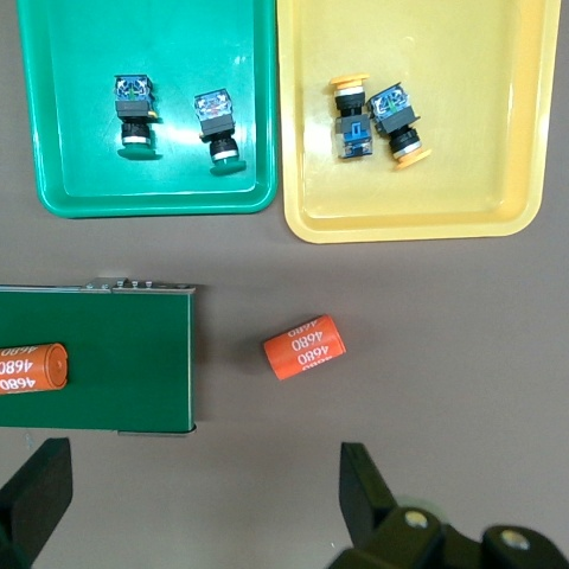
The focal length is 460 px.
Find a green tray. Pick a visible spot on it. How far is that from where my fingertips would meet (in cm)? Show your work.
Where the fingertips would meet: pixel (209, 453), depth ~ 16.4 cm
Green tray: pixel (196, 46), depth ~ 47.1 cm
Forward = object depth - fingertip depth = 47.1 - 16.4 = 30.7 cm
Right of the fingertips ~ -3.4 cm
Down from the fingertips ~ -30.7 cm
Straight-line distance = sqrt(forward**2 + right**2 + down**2) = sqrt(30.7**2 + (-3.4)**2 + (-30.7)**2) = 43.5 cm
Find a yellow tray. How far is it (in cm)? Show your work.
Location: (472, 62)
Edges: (281, 121), (548, 121)
Apparent span = 548 - 281 = 267 px
Real span ~ 26.8 cm
Distance from the camera = focal length * real span / apparent span = 460 * 26.8 / 267 = 46.2 cm
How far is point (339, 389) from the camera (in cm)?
54.6
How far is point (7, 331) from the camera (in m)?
0.469
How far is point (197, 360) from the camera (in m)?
0.542
